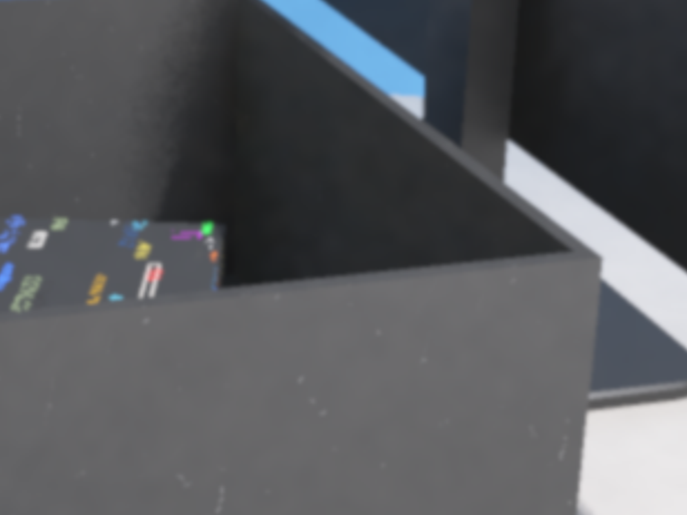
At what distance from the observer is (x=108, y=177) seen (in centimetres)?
87.2

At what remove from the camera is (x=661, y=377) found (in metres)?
0.803

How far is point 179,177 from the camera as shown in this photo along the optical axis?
34.89 inches

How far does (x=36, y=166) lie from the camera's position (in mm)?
855

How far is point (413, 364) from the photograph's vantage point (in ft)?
1.673

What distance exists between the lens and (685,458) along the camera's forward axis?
0.749 metres
